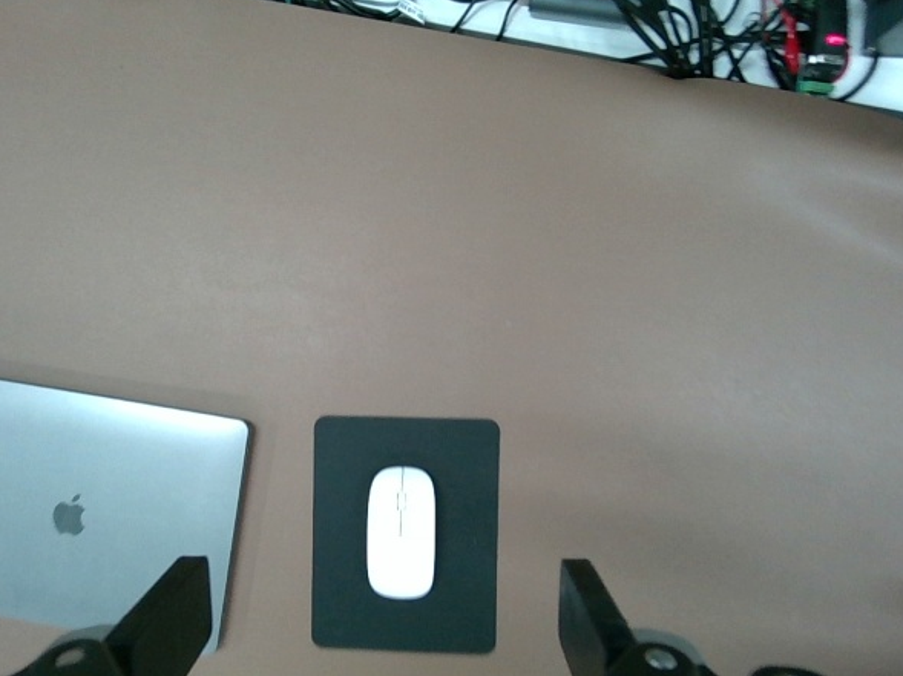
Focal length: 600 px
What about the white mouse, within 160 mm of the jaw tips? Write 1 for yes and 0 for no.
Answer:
0
